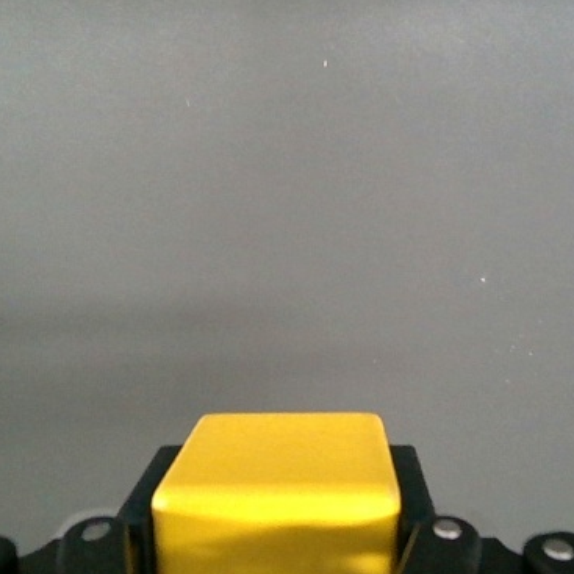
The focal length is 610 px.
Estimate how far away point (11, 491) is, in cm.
61.3
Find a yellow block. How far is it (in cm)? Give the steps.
Pixel: (276, 507)
Endpoints: (155, 528), (394, 528)
Size in the image = 394 − 155 = 239 px
Real size ≈ 4.6 cm
Distance = focal length × real size ÷ size in the image = 610 × 4.6 ÷ 239 = 11.7 cm
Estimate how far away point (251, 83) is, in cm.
51.3
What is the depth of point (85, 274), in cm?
55.7
